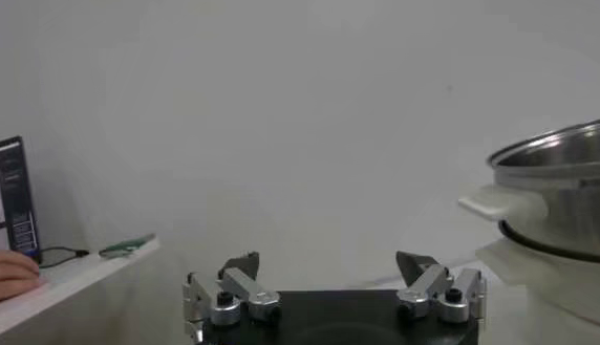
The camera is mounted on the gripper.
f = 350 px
As for point (41,83) and point (531,241), the farther away is point (41,83).
As for point (539,321) and point (57,63), the farther away is point (57,63).
The Euclidean distance from point (19,231) to point (57,63) measures 34.6 cm.
